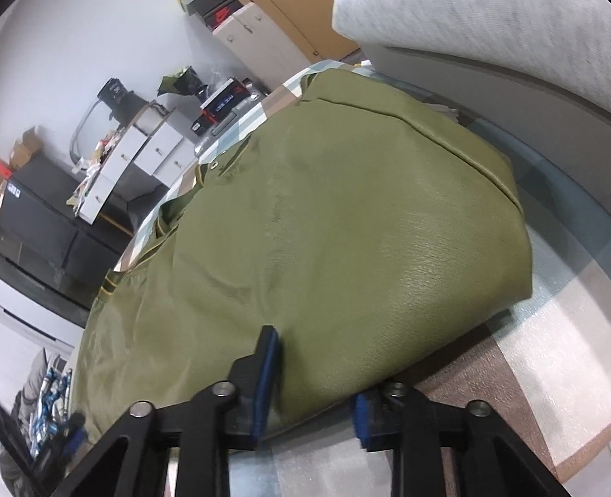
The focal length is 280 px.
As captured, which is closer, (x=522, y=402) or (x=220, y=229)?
(x=522, y=402)

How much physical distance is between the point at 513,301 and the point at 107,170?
1.838 m

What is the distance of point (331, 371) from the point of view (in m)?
0.088

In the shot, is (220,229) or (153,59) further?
(153,59)

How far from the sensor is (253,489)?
0.111m

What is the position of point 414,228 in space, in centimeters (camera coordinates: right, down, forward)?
(3.8, -0.7, 9.2)

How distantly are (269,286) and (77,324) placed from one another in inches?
115.41

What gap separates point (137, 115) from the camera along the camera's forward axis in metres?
1.242

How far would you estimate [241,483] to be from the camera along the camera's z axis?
0.383 ft

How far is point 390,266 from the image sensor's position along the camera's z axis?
9.2cm

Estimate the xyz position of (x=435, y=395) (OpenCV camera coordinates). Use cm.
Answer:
(5.3, 6.0, 9.3)

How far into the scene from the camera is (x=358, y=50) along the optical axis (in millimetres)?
1588

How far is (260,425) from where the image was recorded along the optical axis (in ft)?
0.215

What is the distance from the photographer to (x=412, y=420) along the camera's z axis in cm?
6.0

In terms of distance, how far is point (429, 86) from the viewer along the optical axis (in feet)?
0.652

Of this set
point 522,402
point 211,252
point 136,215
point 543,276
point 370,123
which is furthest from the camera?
point 136,215

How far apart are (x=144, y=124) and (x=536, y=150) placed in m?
1.698

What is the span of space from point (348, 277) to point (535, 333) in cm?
8.3

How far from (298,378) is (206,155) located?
55.0 centimetres

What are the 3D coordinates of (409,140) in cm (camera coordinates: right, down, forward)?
(4.8, -5.0, 11.6)

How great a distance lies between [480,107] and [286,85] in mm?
431

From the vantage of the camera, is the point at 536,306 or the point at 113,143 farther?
the point at 113,143

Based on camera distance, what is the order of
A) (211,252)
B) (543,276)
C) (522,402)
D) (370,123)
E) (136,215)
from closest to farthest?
(522,402), (543,276), (370,123), (211,252), (136,215)
